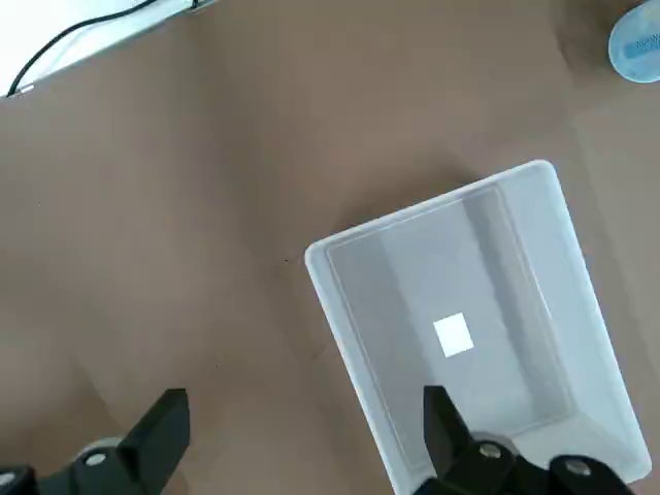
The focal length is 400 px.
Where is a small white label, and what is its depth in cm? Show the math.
Location: (454, 335)
Edges: (447, 316), (460, 352)
Span in the image = √((460 - 447)² + (352 - 316)²) = 38 px
True span ≈ 4.6 cm
Depth = focal length × true span / span in the image = 400 × 4.6 / 38 = 48.4 cm
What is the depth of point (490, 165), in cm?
45.5
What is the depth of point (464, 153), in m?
0.45
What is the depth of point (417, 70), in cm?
44.8
